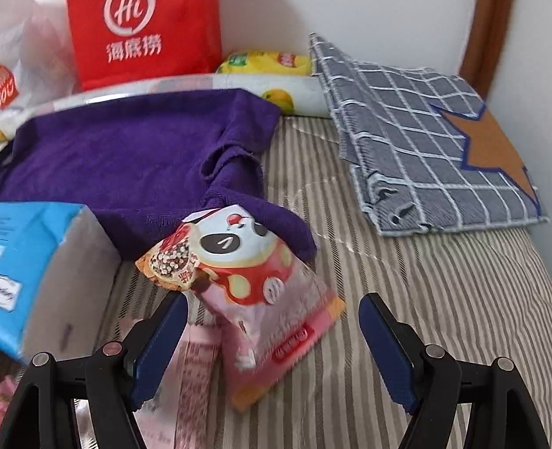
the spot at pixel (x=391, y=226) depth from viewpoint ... 167 mm
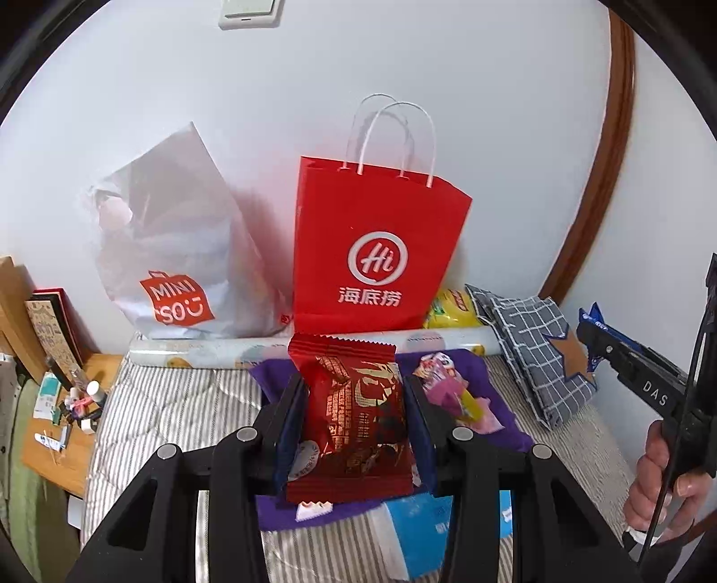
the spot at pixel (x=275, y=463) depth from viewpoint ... 69 mm
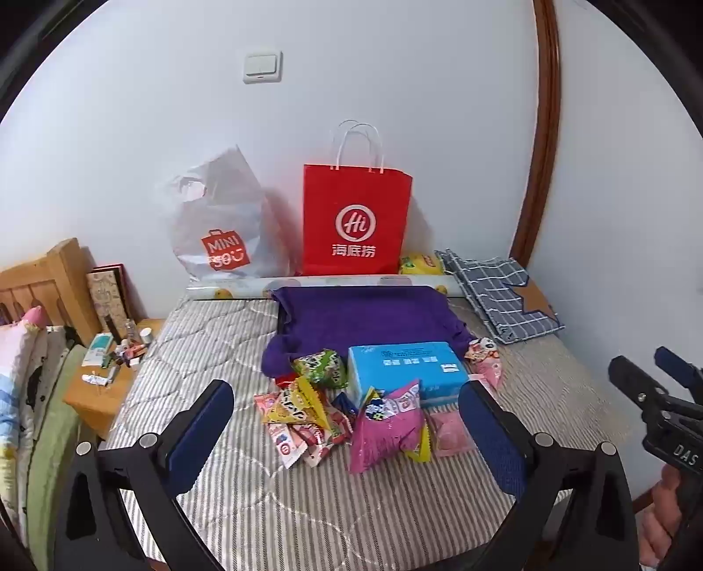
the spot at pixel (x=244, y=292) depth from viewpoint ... 541 mm
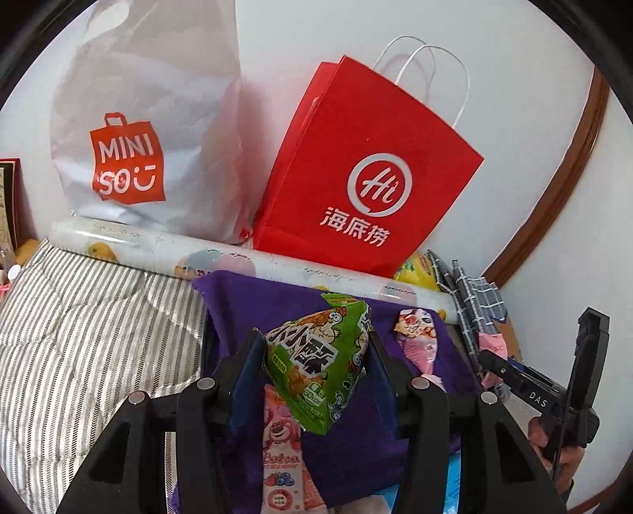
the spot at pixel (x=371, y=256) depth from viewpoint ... 342 mm
